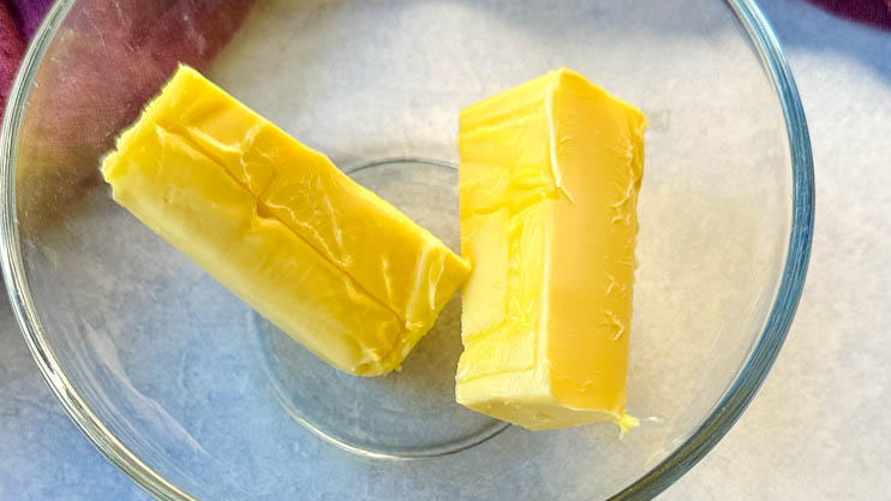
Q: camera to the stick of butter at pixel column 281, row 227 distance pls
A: Approximately 37.7 cm
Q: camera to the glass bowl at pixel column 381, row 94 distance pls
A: Approximately 43.1 cm
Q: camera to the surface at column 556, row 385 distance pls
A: Approximately 36.5 cm
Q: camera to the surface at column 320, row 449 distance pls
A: Approximately 41.8 cm
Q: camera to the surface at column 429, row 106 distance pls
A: Approximately 43.1 cm
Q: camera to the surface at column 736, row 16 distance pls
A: Approximately 40.1 cm
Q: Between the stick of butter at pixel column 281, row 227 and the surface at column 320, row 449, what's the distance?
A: Approximately 6.4 cm
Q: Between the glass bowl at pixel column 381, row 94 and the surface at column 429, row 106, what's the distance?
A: Approximately 1.3 cm
